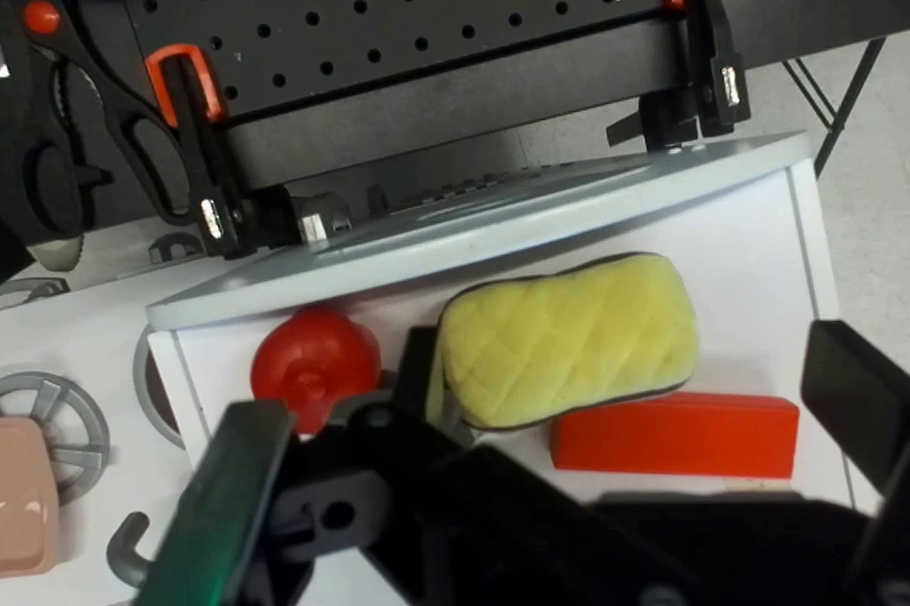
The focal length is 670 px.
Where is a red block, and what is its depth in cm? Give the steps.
Pixel: (678, 439)
Opposite edges: (550, 428), (796, 438)
Size in the image = √((796 - 550)² + (438 - 428)²) = 246 px
True size ≈ 9.3 cm
Distance = focal length × true size / size in the image = 670 × 9.3 / 246 = 25.3 cm
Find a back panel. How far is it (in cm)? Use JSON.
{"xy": [488, 237], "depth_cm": 20.1}
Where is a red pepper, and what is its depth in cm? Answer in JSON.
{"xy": [311, 360], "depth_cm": 20.8}
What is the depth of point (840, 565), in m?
0.084
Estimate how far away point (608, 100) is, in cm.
38.0
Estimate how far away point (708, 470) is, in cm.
25.4
